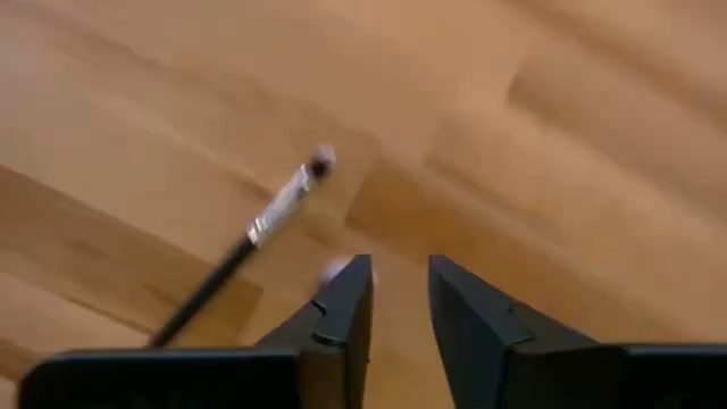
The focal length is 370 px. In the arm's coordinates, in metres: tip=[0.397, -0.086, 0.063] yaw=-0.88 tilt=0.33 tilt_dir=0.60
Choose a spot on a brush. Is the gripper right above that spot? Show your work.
Brush: pixel (244, 243)
Where the gripper would land: (387, 239)
Gap right in the image ≈ -0.067 m
Gap up in the image ≈ -0.001 m
Image right, in the arm's axes = (cos(yaw), sin(yaw)) = (cos(-0.88), sin(-0.88)) = (0.637, -0.771)
Image up, in the arm's axes = (-sin(yaw), cos(yaw)) = (0.771, 0.637)
Move = gap right × image right + gap up × image up = -0.067 × (0.637, -0.771) + (-0.001) × (0.771, 0.637) = (-0.043, 0.051) m
New position = tip + move = (0.397, -0.086) + (-0.043, 0.051) = (0.354, -0.035) m
Length of the move = √((-0.043)² + 0.051²) = 0.067 m
Lined up (within 0.02 m)? 0.067 ≥ 0.02, so no
